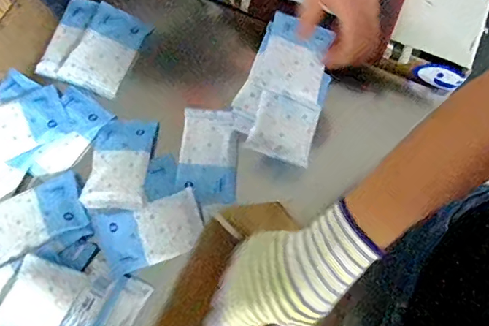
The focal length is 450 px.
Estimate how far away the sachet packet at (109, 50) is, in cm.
69.1
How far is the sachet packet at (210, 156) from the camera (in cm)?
64.2
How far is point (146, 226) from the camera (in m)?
0.602
